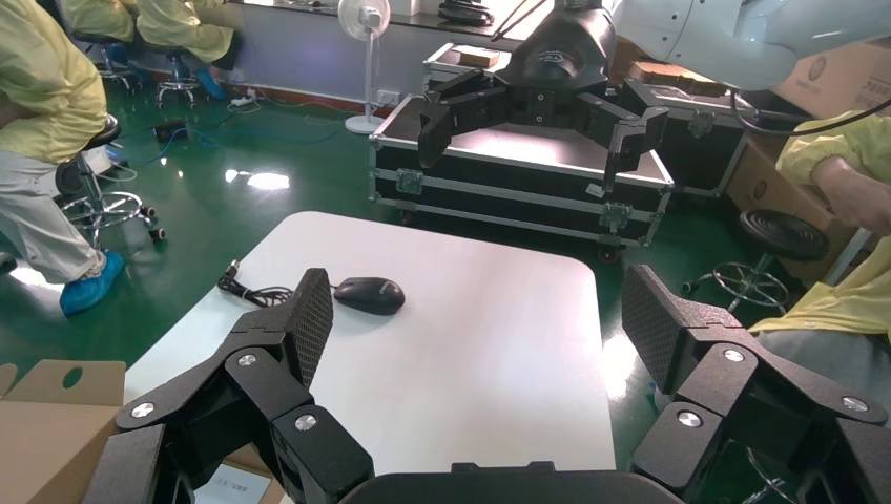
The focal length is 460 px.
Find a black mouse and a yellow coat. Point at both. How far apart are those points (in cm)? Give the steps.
Black mouse: at (369, 294), depth ≈ 67.6 cm
Yellow coat: at (168, 23), depth ≈ 328.7 cm
Difference in the image plane ≈ 258.8 cm
Depth difference = 328.7 − 67.6 = 261.1 cm
Distance = √(difference in the image plane² + depth difference²) = √(258.8² + 261.1²) = 367.6 cm
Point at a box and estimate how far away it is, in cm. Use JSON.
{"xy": [759, 189], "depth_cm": 219.8}
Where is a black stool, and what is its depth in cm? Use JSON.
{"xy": [790, 240], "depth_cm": 153.2}
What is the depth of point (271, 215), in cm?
235.3
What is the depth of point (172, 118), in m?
3.431
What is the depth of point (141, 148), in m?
2.946
